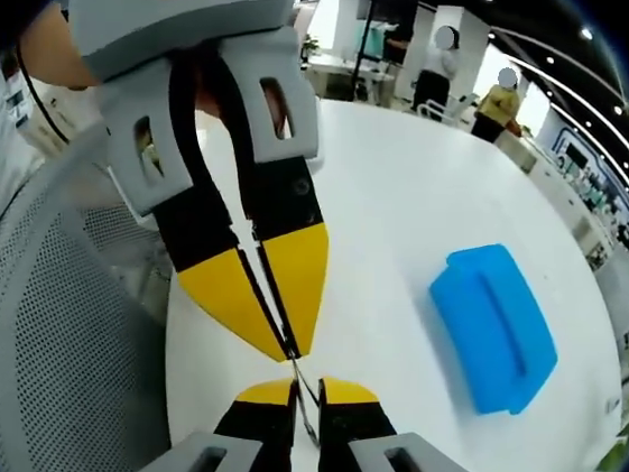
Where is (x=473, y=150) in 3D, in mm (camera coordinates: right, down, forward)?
(529, -299, 626)

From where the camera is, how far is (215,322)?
0.18 meters

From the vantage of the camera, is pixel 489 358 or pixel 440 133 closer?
pixel 489 358

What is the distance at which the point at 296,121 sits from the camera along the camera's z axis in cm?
7.0

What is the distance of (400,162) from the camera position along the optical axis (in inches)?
16.43

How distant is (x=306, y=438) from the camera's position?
0.411 feet

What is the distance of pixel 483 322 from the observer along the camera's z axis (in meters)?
0.21

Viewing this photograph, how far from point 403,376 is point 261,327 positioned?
0.526ft

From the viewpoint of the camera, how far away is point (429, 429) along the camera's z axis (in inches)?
5.23

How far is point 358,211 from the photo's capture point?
29.7 cm

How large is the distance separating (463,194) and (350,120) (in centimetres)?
31.8

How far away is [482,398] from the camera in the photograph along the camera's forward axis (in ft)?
0.45

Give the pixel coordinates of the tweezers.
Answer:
(294,369)

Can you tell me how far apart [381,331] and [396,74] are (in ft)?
7.88

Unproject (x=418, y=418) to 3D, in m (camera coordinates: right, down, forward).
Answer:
(0.091, 0.150, 0.140)

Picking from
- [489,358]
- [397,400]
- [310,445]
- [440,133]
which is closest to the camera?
[310,445]

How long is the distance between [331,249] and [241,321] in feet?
0.60

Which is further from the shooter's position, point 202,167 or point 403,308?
point 403,308
